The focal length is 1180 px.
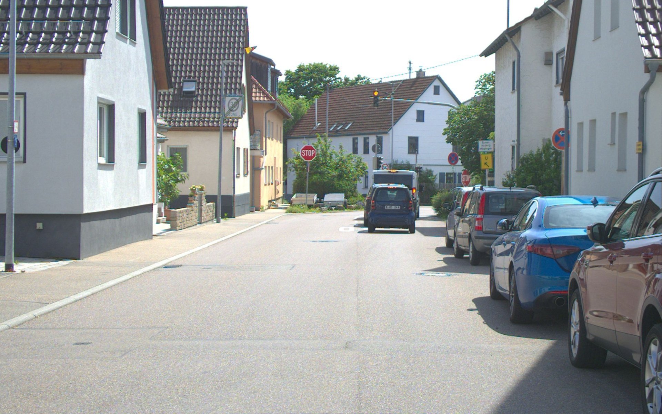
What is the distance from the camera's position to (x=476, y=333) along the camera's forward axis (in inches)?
492

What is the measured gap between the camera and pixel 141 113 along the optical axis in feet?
90.3

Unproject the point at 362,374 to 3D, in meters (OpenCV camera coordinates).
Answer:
(0.27, 1.38, 9.59)

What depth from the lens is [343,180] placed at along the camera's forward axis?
235 ft

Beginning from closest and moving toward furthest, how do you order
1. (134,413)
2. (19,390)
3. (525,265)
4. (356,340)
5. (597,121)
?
1. (134,413)
2. (19,390)
3. (356,340)
4. (525,265)
5. (597,121)

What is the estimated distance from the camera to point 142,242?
28214mm

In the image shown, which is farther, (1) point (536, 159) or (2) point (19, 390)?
(1) point (536, 159)

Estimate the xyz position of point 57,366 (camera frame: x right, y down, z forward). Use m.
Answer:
(-2.33, 1.39, 10.12)

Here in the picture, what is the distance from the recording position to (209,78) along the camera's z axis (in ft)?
173

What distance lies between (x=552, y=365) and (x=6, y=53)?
1529 cm

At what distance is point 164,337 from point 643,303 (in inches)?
230

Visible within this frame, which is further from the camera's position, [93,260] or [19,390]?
[93,260]

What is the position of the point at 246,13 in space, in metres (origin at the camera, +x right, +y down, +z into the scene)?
(-3.82, -8.74, 54.87)

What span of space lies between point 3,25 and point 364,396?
54.5ft

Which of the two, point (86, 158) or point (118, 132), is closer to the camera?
point (86, 158)

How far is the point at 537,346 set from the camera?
11.5 metres

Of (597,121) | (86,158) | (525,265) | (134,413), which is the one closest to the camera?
(134,413)

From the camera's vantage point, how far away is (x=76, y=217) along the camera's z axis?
75.3ft

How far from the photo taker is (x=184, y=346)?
11.4 metres

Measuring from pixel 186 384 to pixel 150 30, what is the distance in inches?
808

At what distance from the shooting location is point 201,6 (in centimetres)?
5513

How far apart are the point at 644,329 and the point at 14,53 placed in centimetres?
1746

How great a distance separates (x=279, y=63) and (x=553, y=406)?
209ft
